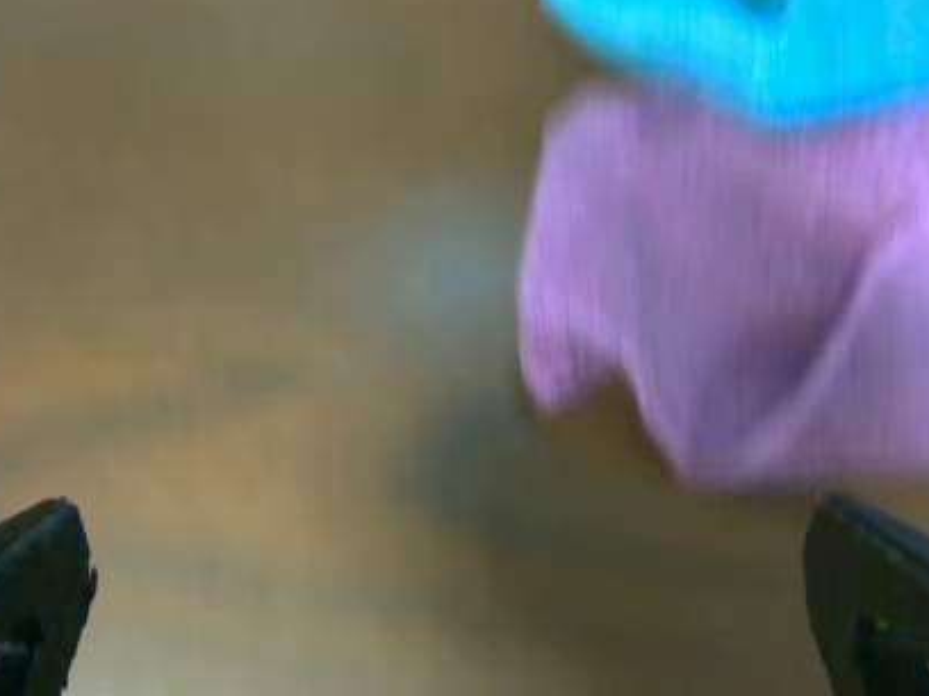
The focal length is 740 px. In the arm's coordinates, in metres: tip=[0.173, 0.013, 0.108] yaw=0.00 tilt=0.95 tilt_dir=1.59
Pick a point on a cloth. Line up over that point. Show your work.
Cloth: pixel (768, 267)
Spot straight below the gripper: (443, 633)
Error right in the picture ≈ 0.106 m
Error up in the picture ≈ 0.109 m
Picture right, in the arm's axes = (cos(yaw), sin(yaw)) = (cos(0.00), sin(0.00)) = (1.000, 0.000)
Picture up, in the arm's axes = (-sin(yaw), cos(yaw)) = (0.000, 1.000)
Move = error right · picture right + error up · picture up = 0.106 · (1.000, 0.000) + 0.109 · (0.000, 1.000) = (0.106, 0.109) m
Goal = tip + move = (0.173, 0.013) + (0.106, 0.109) = (0.279, 0.122) m
Distance to move = √(0.106² + 0.109²) = 0.152 m
Lined up already (within 0.02 m)? 0.152 ≥ 0.02, so no
